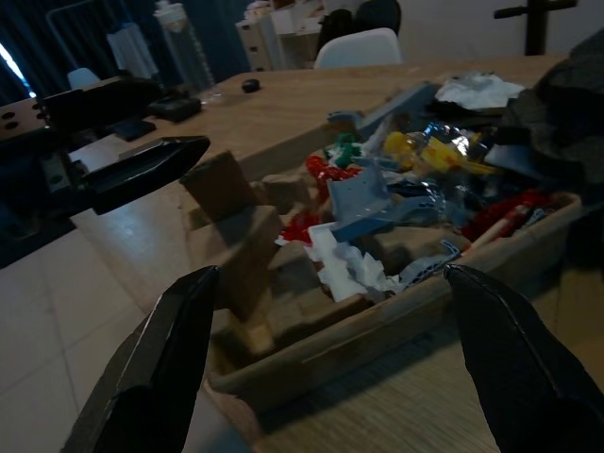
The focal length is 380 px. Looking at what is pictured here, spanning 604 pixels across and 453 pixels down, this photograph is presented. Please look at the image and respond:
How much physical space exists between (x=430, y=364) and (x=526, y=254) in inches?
3.07

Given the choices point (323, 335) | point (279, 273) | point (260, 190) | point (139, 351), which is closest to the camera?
point (139, 351)

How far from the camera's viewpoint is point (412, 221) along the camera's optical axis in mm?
251

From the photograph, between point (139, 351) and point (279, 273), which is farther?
point (279, 273)

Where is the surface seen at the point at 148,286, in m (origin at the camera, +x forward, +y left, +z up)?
(0.346, 0.139, -0.059)

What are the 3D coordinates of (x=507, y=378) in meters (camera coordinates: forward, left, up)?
(0.076, -0.041, -0.031)

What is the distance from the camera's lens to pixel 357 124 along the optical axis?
39.6 centimetres

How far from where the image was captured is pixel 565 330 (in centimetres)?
19.1

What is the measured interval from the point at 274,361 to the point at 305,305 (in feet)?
0.227

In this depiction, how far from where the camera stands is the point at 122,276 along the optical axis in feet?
1.248

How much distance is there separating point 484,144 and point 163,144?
210mm

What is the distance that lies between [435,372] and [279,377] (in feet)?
0.257

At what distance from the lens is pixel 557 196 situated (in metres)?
0.218

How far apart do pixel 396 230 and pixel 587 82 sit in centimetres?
13.2

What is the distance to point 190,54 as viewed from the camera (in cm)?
78.9

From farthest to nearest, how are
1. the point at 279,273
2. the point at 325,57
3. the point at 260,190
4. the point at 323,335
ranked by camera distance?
1. the point at 325,57
2. the point at 260,190
3. the point at 279,273
4. the point at 323,335

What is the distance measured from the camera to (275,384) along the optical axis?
18.3cm

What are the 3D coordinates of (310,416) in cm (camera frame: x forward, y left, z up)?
(19.0, -0.5, -9.8)

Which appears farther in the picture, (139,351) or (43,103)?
(43,103)

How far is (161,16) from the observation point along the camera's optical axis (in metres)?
0.724

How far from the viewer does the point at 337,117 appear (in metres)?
0.403

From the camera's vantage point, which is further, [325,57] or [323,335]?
[325,57]

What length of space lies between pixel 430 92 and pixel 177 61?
0.605 m
